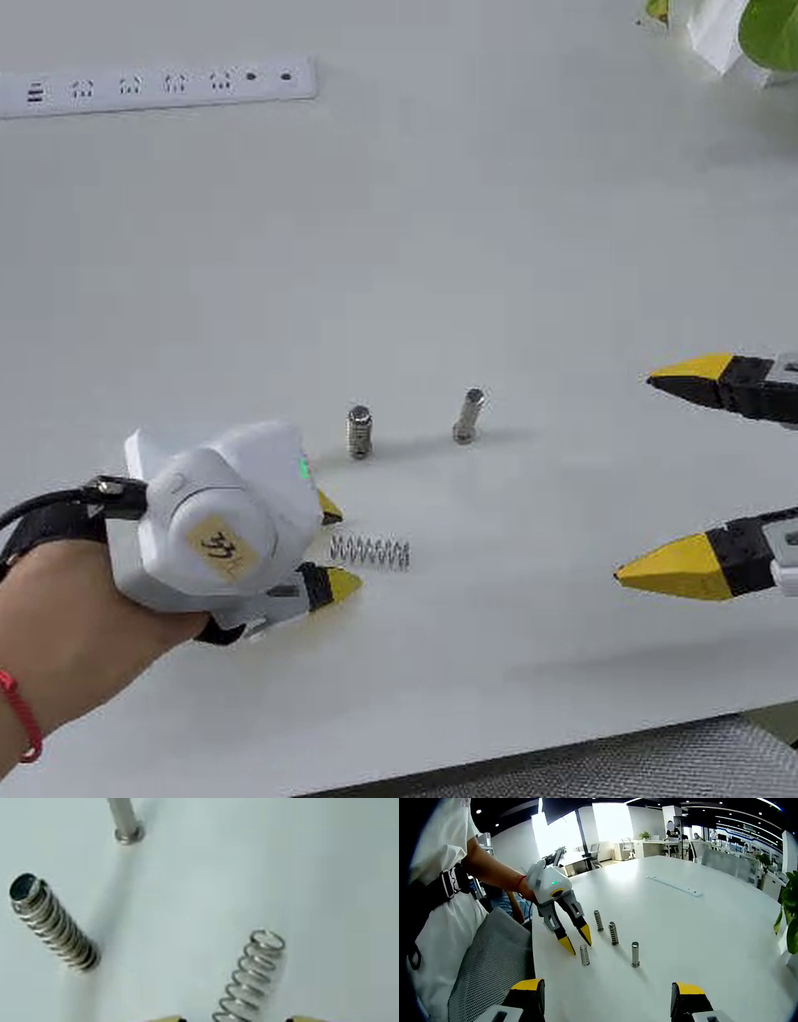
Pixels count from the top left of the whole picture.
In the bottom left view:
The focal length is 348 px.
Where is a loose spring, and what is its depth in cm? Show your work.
Pixel: (245, 991)
Endpoints: (228, 983), (267, 1001)
Size in the image = √((267 − 228)² + (1001 − 983)²) = 43 px
Physical size ≈ 1.7 cm
Depth = focal length × physical size ÷ size in the image = 348 × 1.7 ÷ 43 = 13.8 cm
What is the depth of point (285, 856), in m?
0.18
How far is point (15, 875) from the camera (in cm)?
17.1
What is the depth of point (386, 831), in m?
0.19
